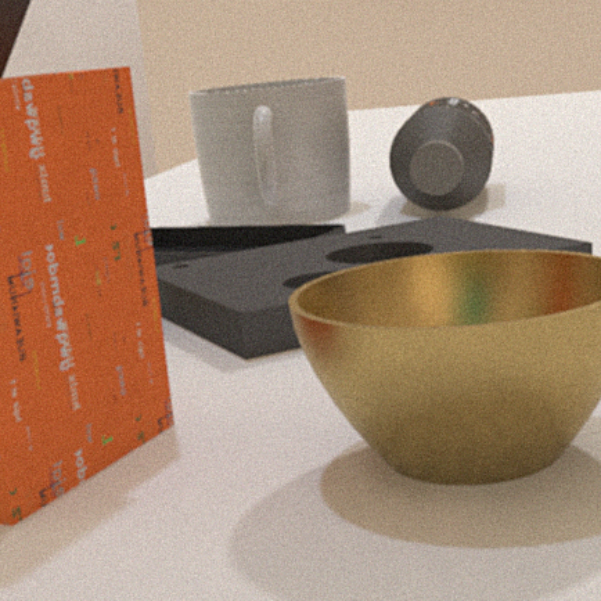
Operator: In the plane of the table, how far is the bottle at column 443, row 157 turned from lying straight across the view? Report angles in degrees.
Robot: approximately 80 deg
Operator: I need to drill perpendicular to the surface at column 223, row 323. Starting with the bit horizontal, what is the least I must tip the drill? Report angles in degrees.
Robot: approximately 0 deg
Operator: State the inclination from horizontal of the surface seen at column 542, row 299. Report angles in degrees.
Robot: approximately 71 deg
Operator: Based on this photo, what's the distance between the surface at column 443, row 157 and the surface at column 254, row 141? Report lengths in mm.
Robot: approximately 116 mm
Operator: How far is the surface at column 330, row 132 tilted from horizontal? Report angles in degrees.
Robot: approximately 88 deg
